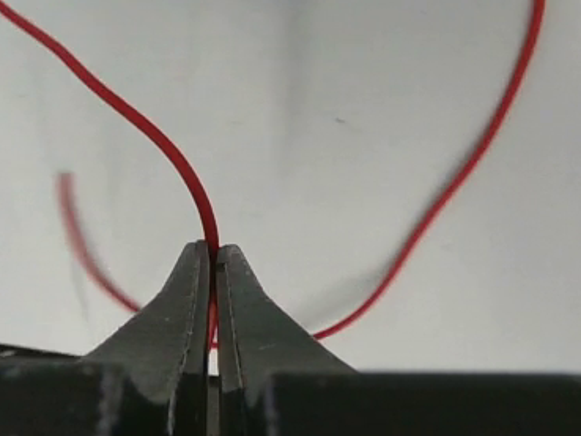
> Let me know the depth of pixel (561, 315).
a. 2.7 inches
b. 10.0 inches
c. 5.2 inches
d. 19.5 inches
b
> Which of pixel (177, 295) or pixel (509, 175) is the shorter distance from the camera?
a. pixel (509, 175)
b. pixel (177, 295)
b
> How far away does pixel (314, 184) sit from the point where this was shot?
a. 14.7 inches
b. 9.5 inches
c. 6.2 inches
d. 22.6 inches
b
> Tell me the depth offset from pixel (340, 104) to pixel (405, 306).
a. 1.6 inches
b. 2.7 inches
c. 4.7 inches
a
